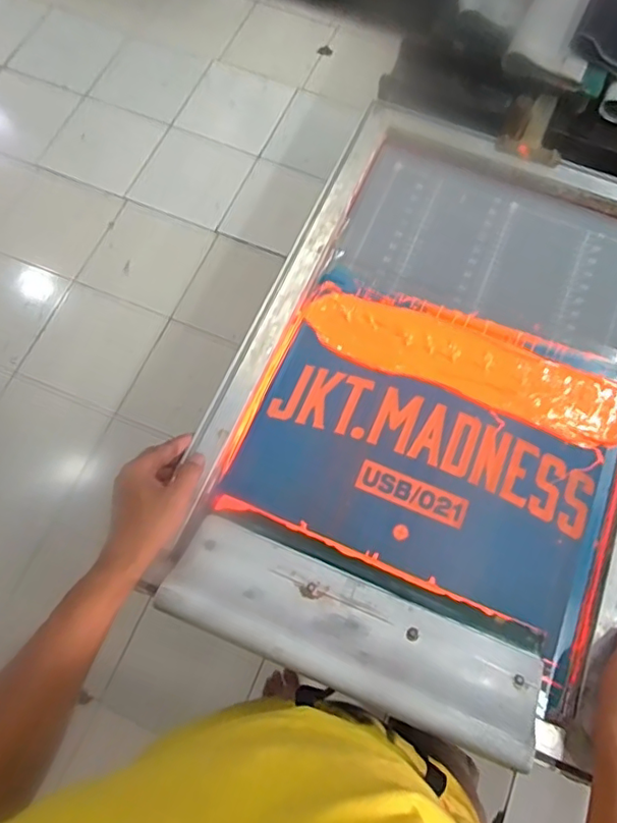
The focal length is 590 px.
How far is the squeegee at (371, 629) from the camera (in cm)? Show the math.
Edge pixels: (177, 560), (534, 716)
True size ≈ 36.3 cm
Size in pixels = √((534 - 177)² + (716 - 560)²) = 390 px
Distance from the camera = focal length · true size / size in pixels = 590 · 36.3 / 390 = 54.9 cm
